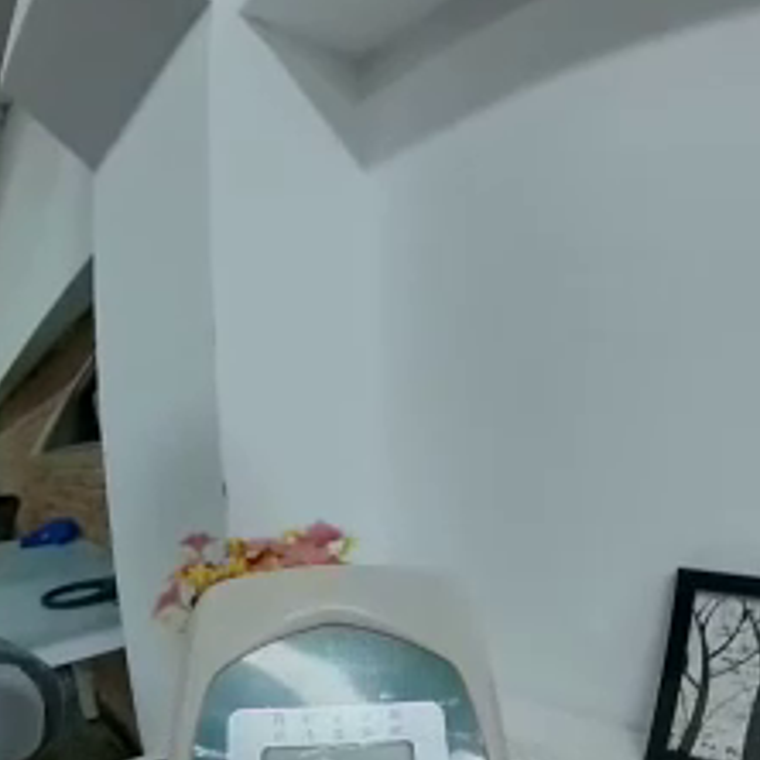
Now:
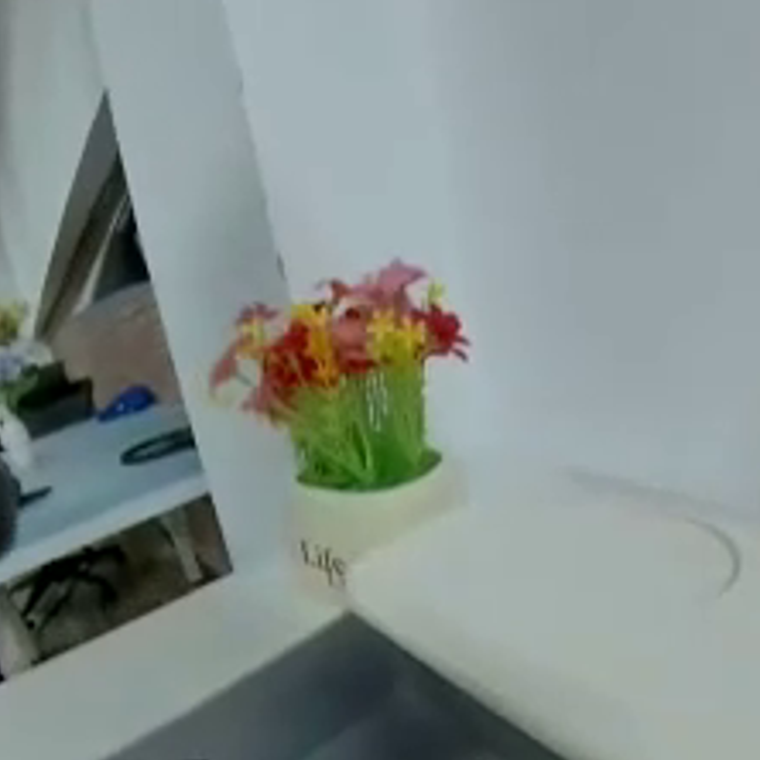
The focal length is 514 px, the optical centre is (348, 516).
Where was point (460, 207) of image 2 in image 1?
[382, 445]
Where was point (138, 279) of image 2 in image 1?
[89, 440]
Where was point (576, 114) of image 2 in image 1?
[484, 390]
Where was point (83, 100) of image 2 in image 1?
[69, 254]
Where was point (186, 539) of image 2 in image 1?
[90, 680]
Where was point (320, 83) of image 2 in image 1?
[279, 334]
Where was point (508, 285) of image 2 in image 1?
[414, 518]
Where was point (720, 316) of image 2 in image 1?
[582, 570]
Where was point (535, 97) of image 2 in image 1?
[453, 369]
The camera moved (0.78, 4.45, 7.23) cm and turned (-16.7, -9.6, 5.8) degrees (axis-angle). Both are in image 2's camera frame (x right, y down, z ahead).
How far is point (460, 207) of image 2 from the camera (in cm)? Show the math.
Match in image 1: (382, 445)
Lens distortion: too large to triangulate
Depth ≈ 43.6 cm
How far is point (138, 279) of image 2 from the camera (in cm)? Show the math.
Match in image 1: (89, 440)
Lens distortion: too large to triangulate
Depth ≈ 79.8 cm
